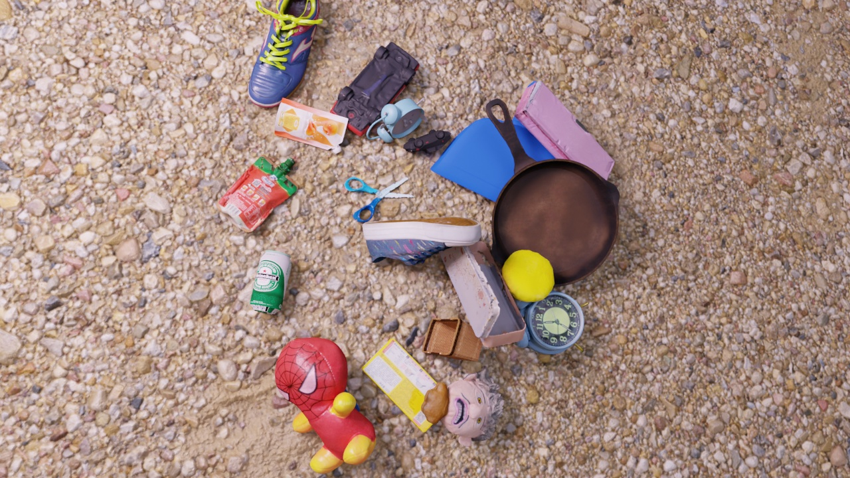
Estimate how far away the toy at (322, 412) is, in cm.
96.7
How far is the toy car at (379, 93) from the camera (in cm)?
112.3
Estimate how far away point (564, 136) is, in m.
1.110
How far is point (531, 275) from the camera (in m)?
1.036
